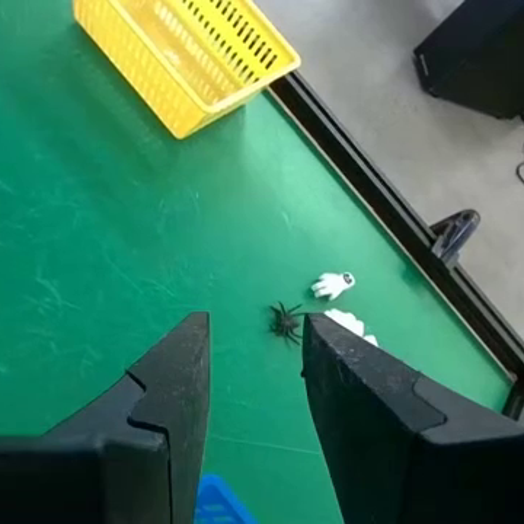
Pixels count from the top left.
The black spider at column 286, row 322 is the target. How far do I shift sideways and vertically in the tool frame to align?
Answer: right: 3.3 cm and down: 10.3 cm
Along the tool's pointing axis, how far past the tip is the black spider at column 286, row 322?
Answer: about 20.1 cm
